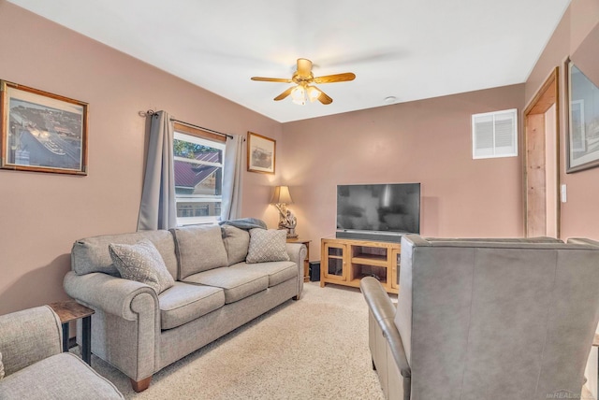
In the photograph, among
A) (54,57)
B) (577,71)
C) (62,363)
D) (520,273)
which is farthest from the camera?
(54,57)

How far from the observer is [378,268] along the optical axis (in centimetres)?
391

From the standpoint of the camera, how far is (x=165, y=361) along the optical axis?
6.26 ft

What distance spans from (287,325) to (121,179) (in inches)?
82.1

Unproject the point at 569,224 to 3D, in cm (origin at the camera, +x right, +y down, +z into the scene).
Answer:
(183, 17, 192)

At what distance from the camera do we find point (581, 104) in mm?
1693

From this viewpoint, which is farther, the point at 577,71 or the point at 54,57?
the point at 54,57

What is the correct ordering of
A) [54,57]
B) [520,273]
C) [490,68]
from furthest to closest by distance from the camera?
1. [490,68]
2. [54,57]
3. [520,273]

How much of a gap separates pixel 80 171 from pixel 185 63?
1397 mm

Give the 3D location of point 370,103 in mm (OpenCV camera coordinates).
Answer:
(975, -1336, 3922)

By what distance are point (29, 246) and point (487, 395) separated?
9.45ft

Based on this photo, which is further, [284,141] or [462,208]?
[284,141]

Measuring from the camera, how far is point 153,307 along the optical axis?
181 cm

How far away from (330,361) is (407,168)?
2722 millimetres

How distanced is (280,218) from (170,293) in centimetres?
260

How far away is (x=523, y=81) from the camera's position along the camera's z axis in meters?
3.20

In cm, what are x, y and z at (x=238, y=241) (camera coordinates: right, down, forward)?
(-71, 48, 328)

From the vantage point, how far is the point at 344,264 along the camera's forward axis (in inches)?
150

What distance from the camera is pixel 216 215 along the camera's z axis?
12.7 ft

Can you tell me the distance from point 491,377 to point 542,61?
2845mm

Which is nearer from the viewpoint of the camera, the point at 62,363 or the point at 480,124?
the point at 62,363

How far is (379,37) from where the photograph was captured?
2348 millimetres

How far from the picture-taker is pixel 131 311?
1707 millimetres
